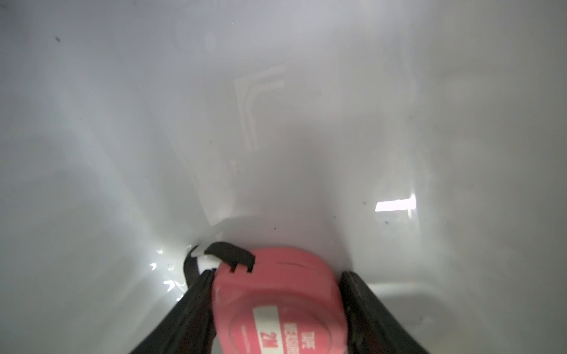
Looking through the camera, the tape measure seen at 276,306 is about 7 centimetres away.
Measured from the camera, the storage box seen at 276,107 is 7 centimetres away.
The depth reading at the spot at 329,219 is 8 centimetres.
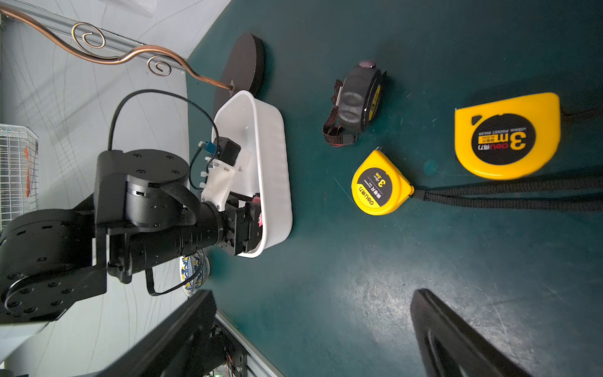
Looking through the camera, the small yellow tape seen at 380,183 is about 22 centimetres away.
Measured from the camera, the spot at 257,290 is 43 centimetres away.
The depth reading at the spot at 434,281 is 21 centimetres.
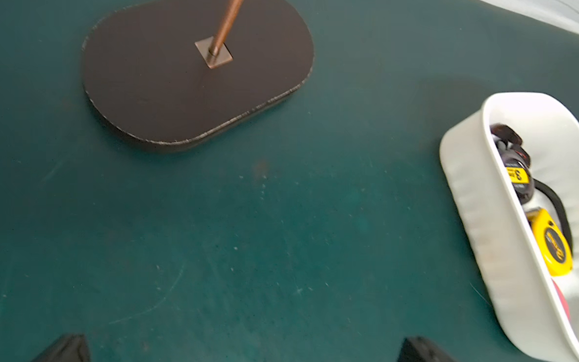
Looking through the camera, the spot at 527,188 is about 37 centimetres away.
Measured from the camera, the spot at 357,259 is 30 centimetres away.
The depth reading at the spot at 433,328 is 31 centimetres.
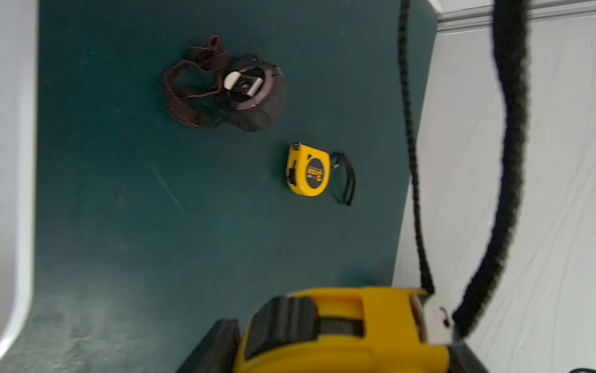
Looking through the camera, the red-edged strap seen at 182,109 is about 27 centimetres away.
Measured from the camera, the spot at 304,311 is 8 centimetres away.
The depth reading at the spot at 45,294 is 24 centimetres.
